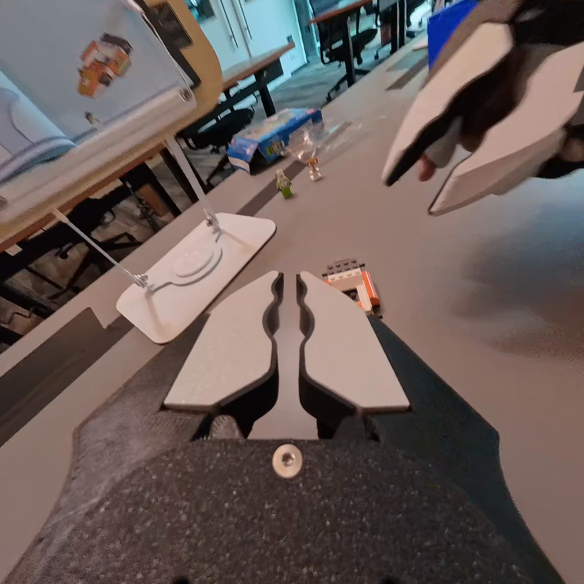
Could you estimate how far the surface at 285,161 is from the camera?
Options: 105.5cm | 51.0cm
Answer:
51.0cm
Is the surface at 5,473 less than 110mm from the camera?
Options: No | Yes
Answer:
No
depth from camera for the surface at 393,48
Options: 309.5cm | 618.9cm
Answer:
309.5cm
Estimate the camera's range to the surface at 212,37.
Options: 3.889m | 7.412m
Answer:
3.889m
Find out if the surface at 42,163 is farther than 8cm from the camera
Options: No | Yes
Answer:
Yes
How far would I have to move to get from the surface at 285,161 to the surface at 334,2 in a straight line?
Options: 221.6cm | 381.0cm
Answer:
381.0cm
